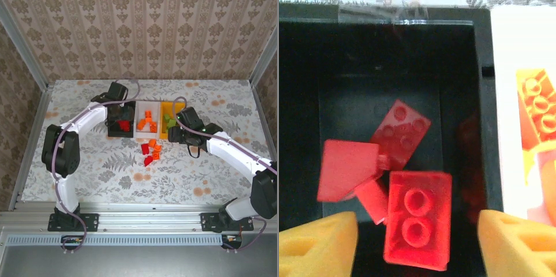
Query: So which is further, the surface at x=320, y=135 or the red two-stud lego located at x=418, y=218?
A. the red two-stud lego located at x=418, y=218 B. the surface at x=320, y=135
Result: B. the surface at x=320, y=135
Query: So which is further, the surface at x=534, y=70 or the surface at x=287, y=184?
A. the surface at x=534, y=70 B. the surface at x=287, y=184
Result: A. the surface at x=534, y=70
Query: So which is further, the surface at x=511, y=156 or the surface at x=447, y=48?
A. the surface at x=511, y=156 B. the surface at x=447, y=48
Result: B. the surface at x=447, y=48
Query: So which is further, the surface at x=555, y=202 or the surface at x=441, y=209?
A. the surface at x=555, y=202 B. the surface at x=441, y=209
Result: A. the surface at x=555, y=202
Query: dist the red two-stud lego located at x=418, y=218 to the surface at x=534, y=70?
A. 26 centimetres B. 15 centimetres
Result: B. 15 centimetres
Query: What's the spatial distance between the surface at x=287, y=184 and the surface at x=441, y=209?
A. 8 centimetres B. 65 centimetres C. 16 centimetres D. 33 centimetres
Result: A. 8 centimetres
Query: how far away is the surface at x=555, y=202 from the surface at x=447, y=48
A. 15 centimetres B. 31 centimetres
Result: A. 15 centimetres
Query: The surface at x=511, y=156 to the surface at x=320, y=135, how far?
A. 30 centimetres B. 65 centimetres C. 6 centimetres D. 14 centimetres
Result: D. 14 centimetres
